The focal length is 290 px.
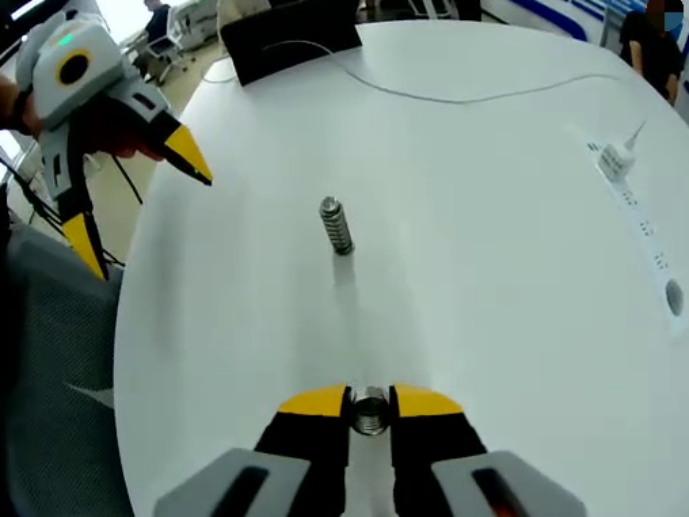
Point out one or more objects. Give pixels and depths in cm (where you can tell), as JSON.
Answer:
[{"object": "fitted spring", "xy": [335, 225], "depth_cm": 19.1}, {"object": "held spring", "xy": [366, 417]}]

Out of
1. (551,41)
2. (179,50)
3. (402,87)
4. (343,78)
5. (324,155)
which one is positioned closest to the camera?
(324,155)

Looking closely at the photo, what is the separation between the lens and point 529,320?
0.577ft

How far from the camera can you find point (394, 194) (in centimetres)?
24.5

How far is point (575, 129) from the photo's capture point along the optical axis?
25.4 cm

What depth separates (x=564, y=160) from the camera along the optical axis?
0.768ft

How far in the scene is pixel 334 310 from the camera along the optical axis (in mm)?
207

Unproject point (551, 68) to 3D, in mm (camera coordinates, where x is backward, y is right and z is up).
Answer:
(-330, 367, 350)

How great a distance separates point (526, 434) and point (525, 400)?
0.03 m

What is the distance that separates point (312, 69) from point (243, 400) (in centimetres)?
45.5

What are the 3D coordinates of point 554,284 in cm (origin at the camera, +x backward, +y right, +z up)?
(-18.3, 16.6, -2.2)

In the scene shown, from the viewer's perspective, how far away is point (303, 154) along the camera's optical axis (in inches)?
11.35

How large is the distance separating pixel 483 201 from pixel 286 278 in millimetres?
180

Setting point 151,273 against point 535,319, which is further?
point 151,273

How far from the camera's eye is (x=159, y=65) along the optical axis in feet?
8.10

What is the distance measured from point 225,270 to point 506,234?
9.56 inches

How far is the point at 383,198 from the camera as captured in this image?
24.4 centimetres

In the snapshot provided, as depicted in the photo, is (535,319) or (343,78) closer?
(535,319)
